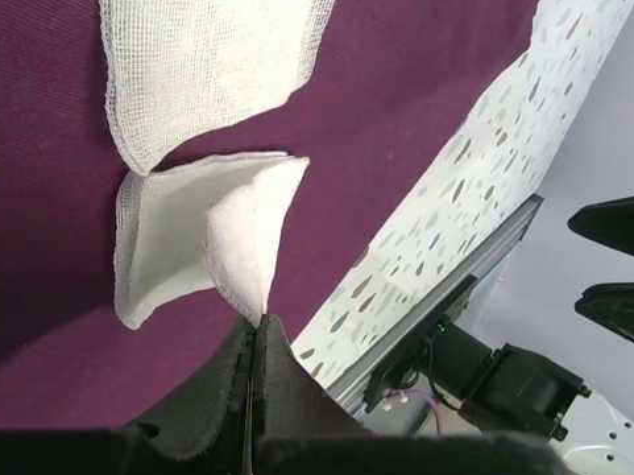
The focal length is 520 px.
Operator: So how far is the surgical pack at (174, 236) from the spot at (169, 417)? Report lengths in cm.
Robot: 7.6
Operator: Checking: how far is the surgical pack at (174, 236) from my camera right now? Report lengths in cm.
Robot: 14.5
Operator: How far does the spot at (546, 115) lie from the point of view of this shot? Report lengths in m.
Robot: 0.486
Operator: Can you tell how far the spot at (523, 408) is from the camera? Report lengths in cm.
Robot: 46.7
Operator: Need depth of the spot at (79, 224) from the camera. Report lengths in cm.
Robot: 12.1
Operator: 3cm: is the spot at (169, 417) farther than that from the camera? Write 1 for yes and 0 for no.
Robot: 1
